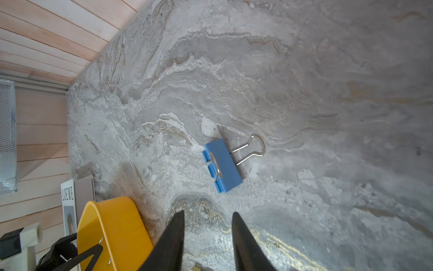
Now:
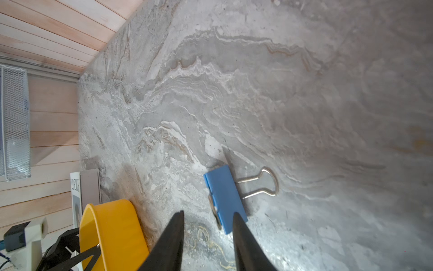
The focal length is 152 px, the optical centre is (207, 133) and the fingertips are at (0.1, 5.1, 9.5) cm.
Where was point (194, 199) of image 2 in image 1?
[194, 178]
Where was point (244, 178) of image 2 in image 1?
[237, 147]
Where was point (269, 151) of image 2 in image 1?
[255, 121]
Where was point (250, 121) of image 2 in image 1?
[238, 99]
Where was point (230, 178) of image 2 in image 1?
[225, 150]
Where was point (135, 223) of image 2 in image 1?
[136, 217]
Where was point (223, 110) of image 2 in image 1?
[215, 95]
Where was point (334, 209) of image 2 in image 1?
[307, 154]
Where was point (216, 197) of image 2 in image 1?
[215, 163]
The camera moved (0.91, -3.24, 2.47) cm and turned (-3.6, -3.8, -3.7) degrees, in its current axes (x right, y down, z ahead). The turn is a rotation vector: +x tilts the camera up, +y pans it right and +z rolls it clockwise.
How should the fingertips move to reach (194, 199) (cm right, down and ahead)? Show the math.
In image 1: (194, 178)
Lens distortion: small
With the camera's turn undone = (194, 178) rotated by (3.6, 3.8, 3.7) degrees = (202, 167)
Parallax in y = 167 - 199 = -32 px
Pixels from centre = 167 - 133 = 34 px
Depth = (focal length * move down - pixels from centre * move ahead) / parallax = (152 * (-3.24) - 34 * 2.47) / (-32) = (-492.48 - 83.98) / (-32) = -576.46 / (-32) = 18.0 cm
Right of the camera: about -1.6 cm
Down from the camera: about 7.3 cm
From the fingertips = (right, down, depth) - fingertips = (-1.6, 7.3, 18.0) - (0.1, 5.1, 9.5) = (-1.7, 2.2, 8.5) cm
Is that point where the fingertips would close? no
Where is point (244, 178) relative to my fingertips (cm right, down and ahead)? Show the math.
In image 1: (237, 147)
Lens distortion: small
With the camera's turn undone = (237, 147) rotated by (3.6, 3.8, 3.7) degrees = (247, 140)
Parallax in y = 140 - 178 = -38 px
Pixels from centre = 140 - 133 = 7 px
Depth = (focal length * move down - pixels from centre * move ahead) / parallax = (152 * (-3.24) - 7 * 2.47) / (-38) = (-492.48 - 17.29) / (-38) = -509.77 / (-38) = 13.4 cm
Right of the camera: about 3.3 cm
Down from the camera: about 3.7 cm
From the fingertips = (right, down, depth) - fingertips = (3.3, 3.7, 13.4) - (0.1, 5.1, 9.5) = (3.2, -1.4, 3.9) cm
Is that point where the fingertips would close? no
